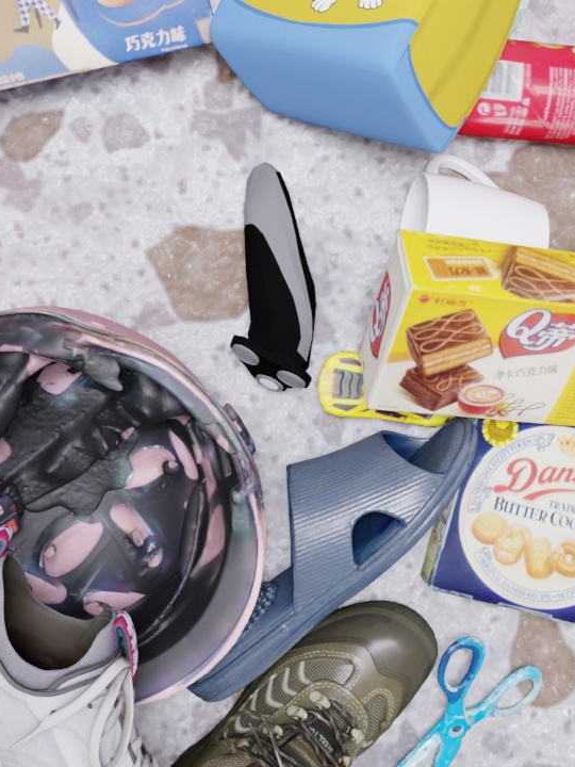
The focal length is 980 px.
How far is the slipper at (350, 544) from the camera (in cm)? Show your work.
Edge pixels: (188, 687), (475, 448)
Real span across the line of sight ≈ 25.1 cm
Span in the image = √((475 - 188)² + (687 - 448)²) = 373 px
Distance = focal length × real span / span in the image = 980 × 25.1 / 373 = 65.9 cm
